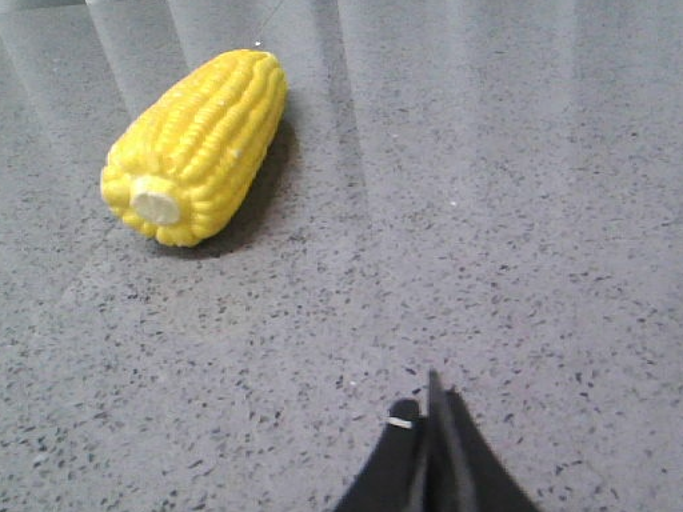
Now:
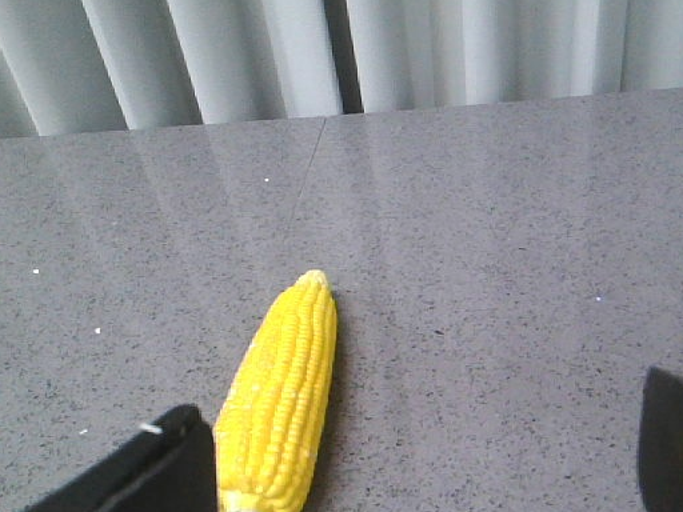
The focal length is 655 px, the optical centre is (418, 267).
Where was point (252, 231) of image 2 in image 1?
[204, 57]
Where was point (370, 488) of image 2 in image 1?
[314, 217]
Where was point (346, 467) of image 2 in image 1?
[288, 204]
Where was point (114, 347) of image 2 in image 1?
[37, 137]
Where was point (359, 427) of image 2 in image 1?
[307, 176]
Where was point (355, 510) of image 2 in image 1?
[296, 232]
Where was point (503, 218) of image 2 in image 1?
[479, 35]
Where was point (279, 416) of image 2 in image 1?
[202, 115]
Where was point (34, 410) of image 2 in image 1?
out of view
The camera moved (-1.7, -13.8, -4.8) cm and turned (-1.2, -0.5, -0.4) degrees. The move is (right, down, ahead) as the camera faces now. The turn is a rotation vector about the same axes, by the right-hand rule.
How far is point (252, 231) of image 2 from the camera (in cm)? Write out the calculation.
Same point in image 1: (204, 57)
Lens distortion: small
With the camera's turn undone = (204, 57) rotated by (1.2, 0.5, 0.4) degrees = (210, 41)
Disparity in y = 41 - 231 = -190 px
Pixels from centre = 41 - 267 = -226 px
Depth = (focal length × move down - pixels from centre × move ahead) / disparity = (655 × (-13.8) - (-226) × (-4.8)) / (-190) = (-9039 - 1084.8) / (-190) = -10123.8 / (-190) = 53.3 cm
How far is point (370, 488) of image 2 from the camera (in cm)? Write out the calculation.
Same point in image 1: (314, 217)
Lens distortion: small
With the camera's turn undone = (314, 217) rotated by (1.2, 0.5, 0.4) degrees = (320, 203)
Disparity in y = 203 - 488 = -285 px
Pixels from centre = 203 - 267 = -64 px
Depth = (focal length × move down - pixels from centre × move ahead) / disparity = (655 × (-13.8) - (-64) × (-4.8)) / (-285) = (-9039 - 307.2) / (-285) = -9346.2 / (-285) = 32.8 cm
